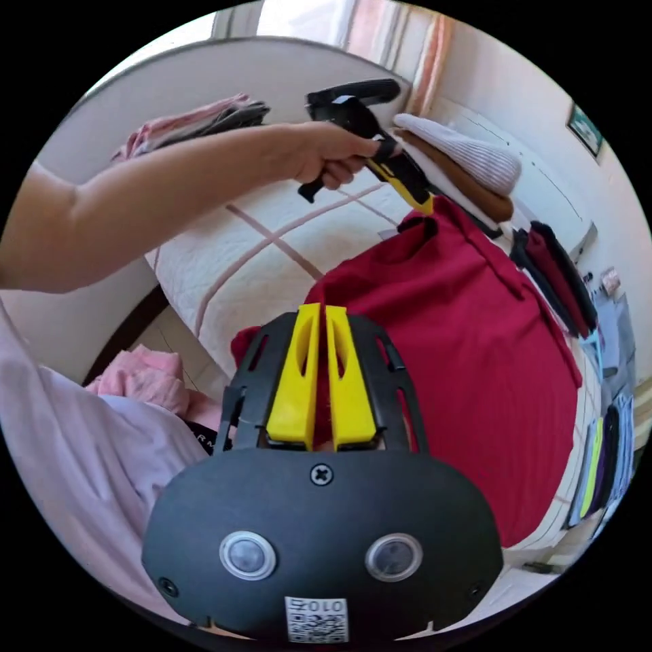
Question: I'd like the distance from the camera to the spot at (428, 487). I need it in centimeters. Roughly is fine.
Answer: 4 cm.

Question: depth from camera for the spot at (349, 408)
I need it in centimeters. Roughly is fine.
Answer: I'd estimate 7 cm.

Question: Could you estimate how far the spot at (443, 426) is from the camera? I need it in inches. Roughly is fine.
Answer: 7 in, roughly.

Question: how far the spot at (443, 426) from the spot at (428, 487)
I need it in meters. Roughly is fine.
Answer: ~0.17 m

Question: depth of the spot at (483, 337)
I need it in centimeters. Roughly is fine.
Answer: Somewhere near 21 cm.

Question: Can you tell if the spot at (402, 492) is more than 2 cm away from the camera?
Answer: yes

